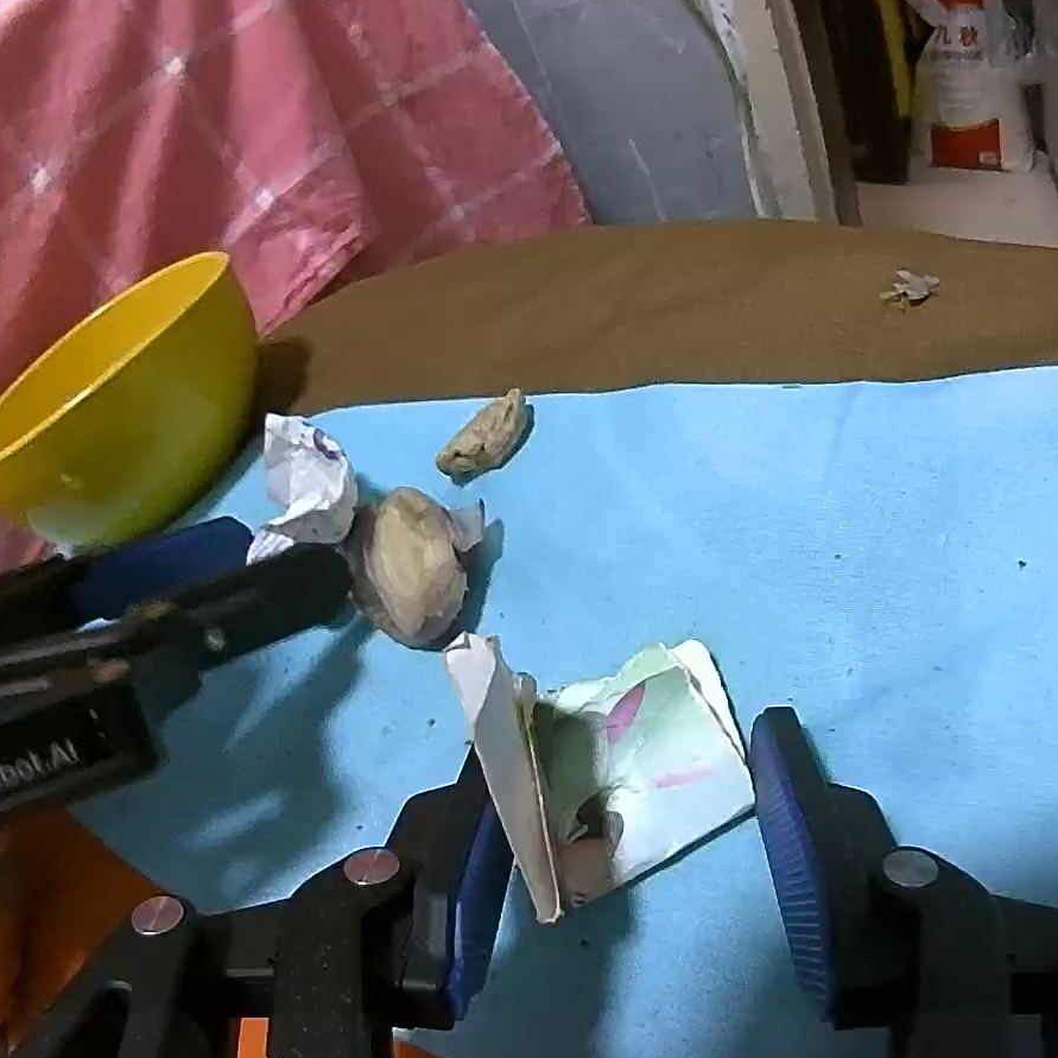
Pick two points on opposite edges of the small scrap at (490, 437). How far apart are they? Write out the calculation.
Real size ~ 2.6 cm
Edge pixels: (451, 477), (525, 403)
Size in pixels = sqrt((525 - 451)**2 + (477 - 403)**2) = 105 px
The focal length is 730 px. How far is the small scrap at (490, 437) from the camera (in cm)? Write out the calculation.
Distance from the camera = focal length * real size / size in pixels = 730 * 2.6 / 105 = 18.1 cm
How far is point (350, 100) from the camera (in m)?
0.386
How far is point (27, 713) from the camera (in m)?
0.083
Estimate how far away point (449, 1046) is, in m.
0.097
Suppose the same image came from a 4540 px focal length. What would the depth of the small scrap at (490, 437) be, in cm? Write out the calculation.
Distance from the camera = focal length * real size / size in pixels = 4540 * 2.6 / 105 = 112.4 cm
